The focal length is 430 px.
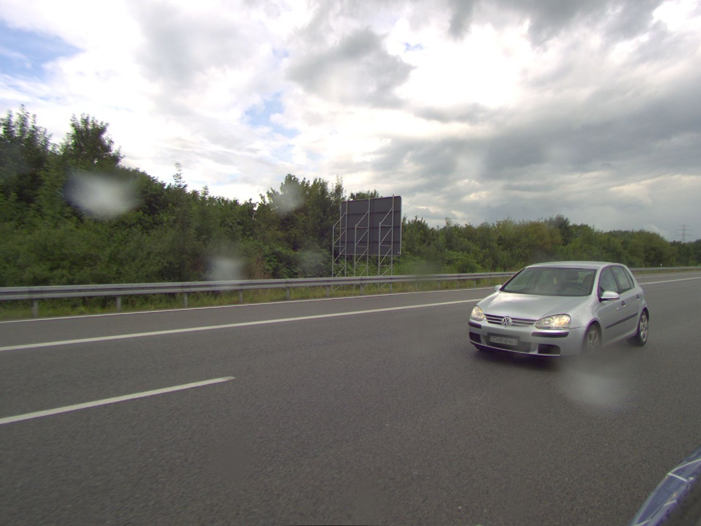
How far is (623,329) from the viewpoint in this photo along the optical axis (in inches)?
275

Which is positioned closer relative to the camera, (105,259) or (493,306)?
(493,306)

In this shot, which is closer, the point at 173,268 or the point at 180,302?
the point at 180,302

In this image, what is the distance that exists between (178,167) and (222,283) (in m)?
5.15

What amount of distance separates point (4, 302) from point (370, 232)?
54.0 feet

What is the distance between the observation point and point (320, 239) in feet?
116

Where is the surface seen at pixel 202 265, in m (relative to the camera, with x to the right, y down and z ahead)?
(-5.91, 0.10, 17.09)

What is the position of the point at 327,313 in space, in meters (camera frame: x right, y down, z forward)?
(-0.62, 1.30, 11.68)

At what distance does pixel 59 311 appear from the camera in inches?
460

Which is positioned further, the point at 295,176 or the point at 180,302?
the point at 295,176

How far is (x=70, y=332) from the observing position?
27.0 ft

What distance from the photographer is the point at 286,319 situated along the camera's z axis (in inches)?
406

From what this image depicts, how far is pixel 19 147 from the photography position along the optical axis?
2245 cm

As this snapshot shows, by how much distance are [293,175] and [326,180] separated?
14.1 m

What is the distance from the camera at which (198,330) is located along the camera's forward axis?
28.5 feet

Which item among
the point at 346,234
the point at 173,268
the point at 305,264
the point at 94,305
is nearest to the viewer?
the point at 94,305

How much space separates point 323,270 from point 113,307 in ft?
70.5

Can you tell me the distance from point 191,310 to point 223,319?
7.20 ft

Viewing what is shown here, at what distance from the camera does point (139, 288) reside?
1274 cm

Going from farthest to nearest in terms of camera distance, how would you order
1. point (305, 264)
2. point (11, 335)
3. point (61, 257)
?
point (305, 264) > point (61, 257) > point (11, 335)

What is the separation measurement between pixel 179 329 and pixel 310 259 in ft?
78.7

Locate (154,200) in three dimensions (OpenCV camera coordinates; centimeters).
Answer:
(-1178, -363, 2557)

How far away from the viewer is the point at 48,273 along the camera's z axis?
13055 millimetres
